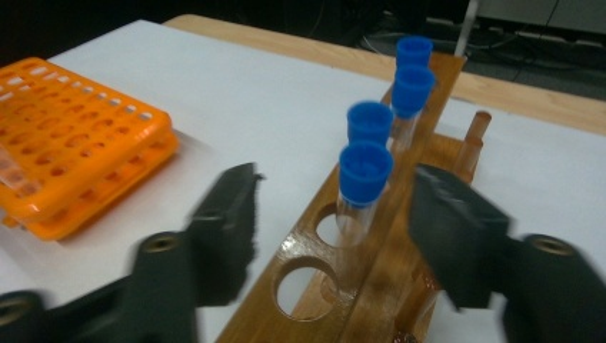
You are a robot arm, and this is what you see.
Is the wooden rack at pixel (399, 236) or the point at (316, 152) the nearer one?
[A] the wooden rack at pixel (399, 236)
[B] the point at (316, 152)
A
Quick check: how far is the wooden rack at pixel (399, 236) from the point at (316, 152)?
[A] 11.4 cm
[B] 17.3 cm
A
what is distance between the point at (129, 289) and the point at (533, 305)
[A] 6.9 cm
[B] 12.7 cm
A
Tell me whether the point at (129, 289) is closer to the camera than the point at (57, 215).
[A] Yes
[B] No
A
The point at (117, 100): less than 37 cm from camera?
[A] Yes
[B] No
A
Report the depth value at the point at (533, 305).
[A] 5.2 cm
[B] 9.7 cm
A
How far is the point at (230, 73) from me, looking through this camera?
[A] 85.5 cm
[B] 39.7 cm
B
